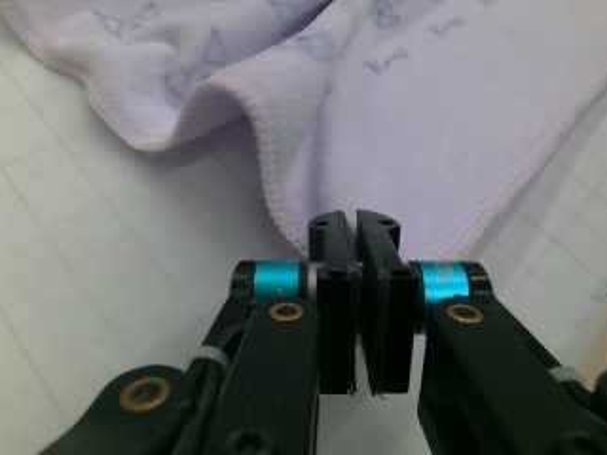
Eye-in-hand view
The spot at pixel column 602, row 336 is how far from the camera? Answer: 0.139 meters
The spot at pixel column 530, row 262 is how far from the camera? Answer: 0.151 meters
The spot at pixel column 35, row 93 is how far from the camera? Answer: 0.155 meters
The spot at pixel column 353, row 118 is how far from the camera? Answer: 0.170 meters
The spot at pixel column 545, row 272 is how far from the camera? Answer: 0.150 meters
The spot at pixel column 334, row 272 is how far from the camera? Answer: 0.078 meters
